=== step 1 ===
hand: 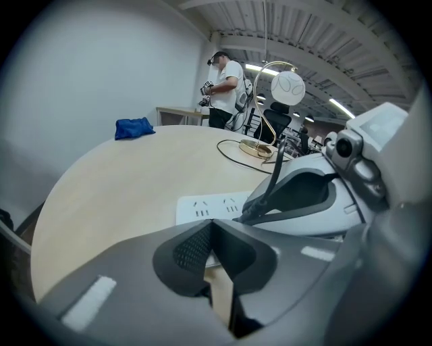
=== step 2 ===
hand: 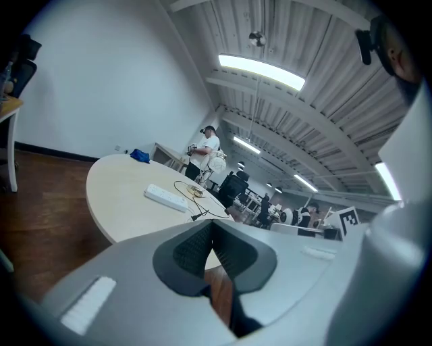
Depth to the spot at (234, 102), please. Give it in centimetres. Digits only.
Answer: 256.7
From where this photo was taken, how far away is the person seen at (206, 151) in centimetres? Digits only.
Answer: 146.5
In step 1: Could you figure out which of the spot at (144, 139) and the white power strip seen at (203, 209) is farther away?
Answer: spot at (144, 139)
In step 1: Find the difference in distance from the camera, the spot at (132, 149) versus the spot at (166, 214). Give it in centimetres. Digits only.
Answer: 11.7
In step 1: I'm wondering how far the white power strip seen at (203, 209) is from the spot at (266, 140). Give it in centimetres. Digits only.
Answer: 161.8
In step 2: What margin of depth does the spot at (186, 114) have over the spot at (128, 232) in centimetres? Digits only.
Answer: 201.5
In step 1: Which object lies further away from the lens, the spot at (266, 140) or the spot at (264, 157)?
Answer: spot at (266, 140)
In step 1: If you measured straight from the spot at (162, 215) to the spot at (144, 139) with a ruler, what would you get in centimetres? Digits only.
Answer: 31.0
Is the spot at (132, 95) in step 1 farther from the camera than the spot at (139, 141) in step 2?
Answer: No
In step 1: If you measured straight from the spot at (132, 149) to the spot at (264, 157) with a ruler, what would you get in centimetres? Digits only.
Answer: 46.6
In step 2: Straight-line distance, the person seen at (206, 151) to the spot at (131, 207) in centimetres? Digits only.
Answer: 127.0
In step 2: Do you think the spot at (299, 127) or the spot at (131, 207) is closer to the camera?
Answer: spot at (131, 207)
